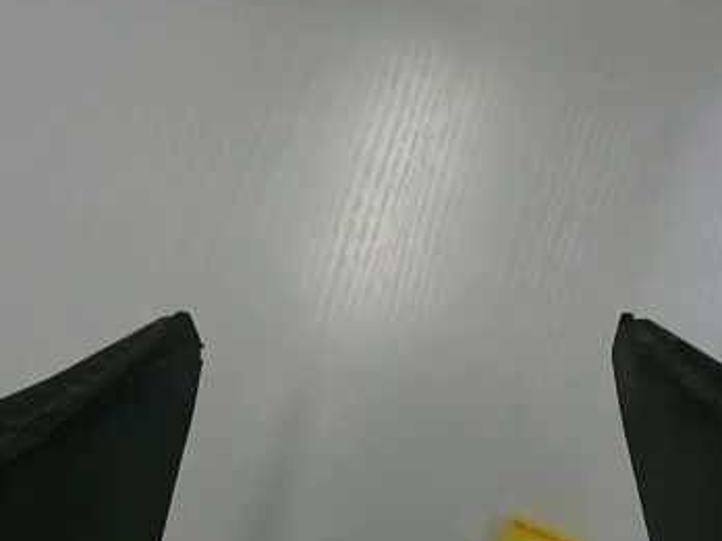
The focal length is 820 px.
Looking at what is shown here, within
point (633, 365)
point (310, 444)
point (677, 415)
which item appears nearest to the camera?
point (677, 415)

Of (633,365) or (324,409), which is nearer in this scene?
(633,365)

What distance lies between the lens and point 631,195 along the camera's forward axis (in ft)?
1.17

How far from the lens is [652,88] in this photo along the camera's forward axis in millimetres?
361

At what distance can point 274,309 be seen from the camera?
35.7 cm

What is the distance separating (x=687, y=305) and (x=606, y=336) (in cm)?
4.0

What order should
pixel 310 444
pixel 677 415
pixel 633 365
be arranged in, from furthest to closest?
1. pixel 310 444
2. pixel 633 365
3. pixel 677 415

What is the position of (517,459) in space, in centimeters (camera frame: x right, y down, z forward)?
(6.8, 8.1, 34.8)

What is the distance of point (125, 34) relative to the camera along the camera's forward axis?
371 mm

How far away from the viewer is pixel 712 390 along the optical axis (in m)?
0.10

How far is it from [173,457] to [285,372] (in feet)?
0.69

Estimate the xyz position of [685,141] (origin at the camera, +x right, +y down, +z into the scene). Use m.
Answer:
(0.149, -0.059, 0.359)

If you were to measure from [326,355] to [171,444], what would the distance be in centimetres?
21.3

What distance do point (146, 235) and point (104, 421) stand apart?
10.10 inches

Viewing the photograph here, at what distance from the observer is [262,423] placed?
353mm

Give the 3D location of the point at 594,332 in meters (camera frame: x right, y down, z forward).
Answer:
(0.103, 0.027, 0.352)

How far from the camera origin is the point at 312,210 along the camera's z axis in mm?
361

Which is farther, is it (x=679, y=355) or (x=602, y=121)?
(x=602, y=121)

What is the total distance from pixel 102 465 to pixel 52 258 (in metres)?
0.27

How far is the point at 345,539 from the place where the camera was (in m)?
0.35

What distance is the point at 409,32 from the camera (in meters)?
0.37

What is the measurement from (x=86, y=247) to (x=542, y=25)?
0.743 ft
